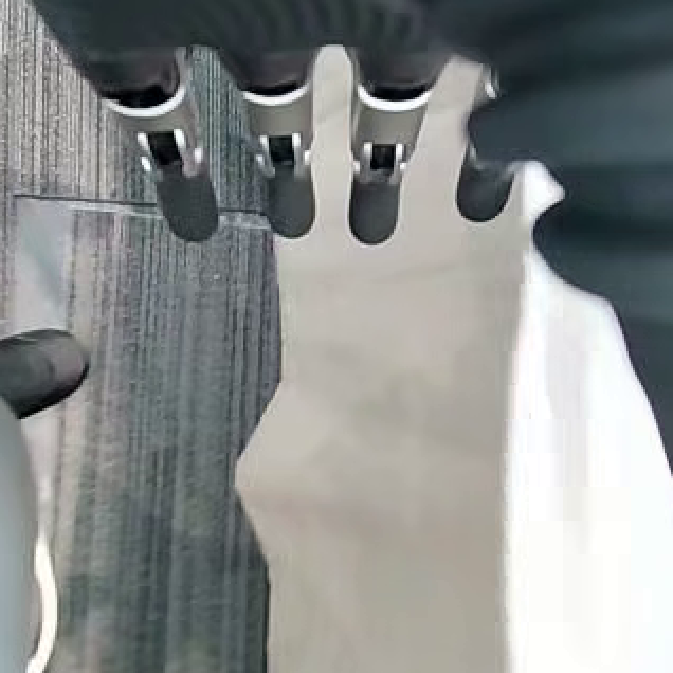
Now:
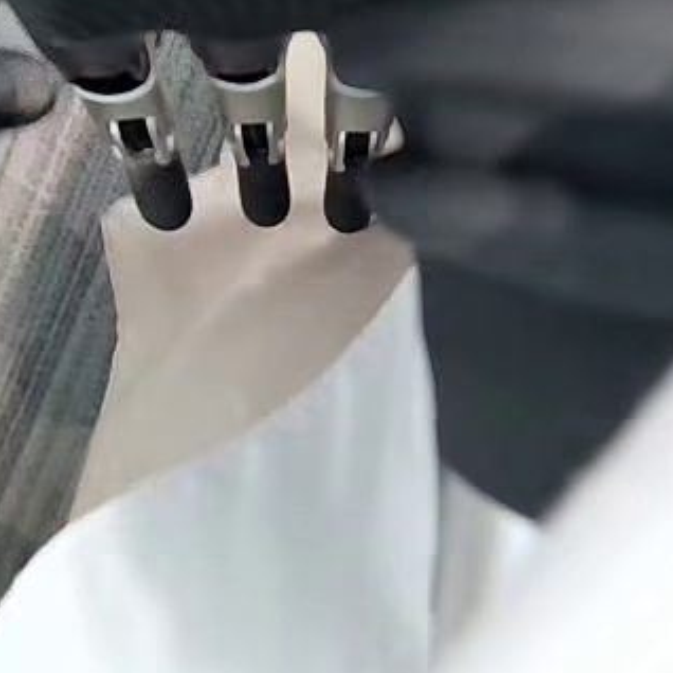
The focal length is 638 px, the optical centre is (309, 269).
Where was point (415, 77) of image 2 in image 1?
on the gripper
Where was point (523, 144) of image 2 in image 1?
on the gripper
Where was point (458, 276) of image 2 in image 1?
on the gripper
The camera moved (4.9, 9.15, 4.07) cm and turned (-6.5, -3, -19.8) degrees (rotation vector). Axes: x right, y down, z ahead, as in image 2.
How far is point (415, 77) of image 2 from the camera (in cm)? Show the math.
Same point in image 1: it moves with the camera, so can't triangulate
Depth ≈ 6.5 cm
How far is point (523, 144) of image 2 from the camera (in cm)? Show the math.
Same point in image 1: it moves with the camera, so can't triangulate
Depth ≈ 6.4 cm
